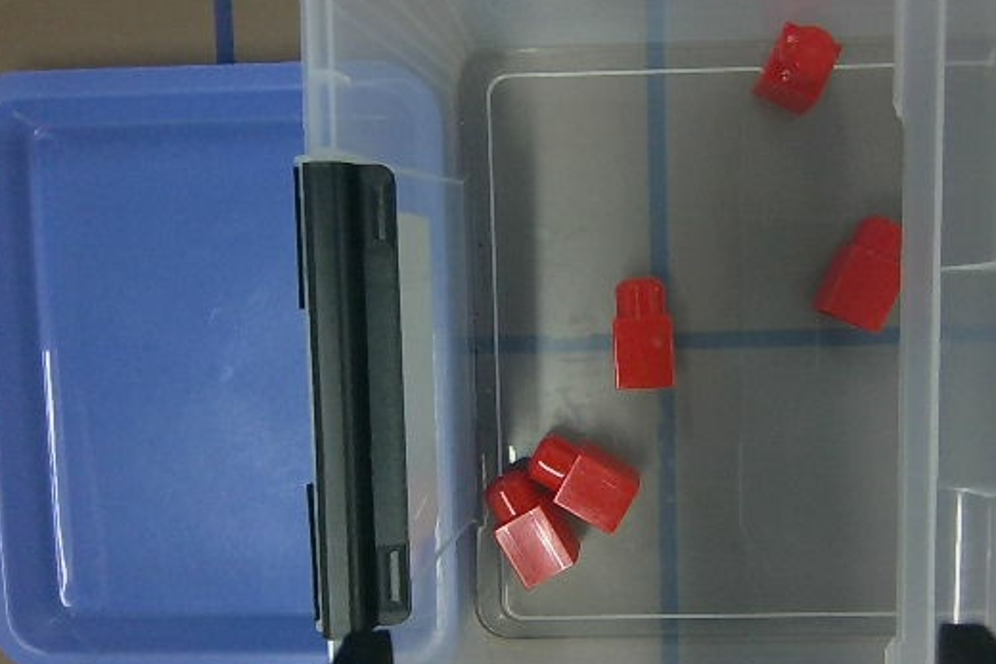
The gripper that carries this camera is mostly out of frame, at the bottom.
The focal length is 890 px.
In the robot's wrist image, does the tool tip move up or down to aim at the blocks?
up
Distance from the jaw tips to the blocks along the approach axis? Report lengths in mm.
300 millimetres
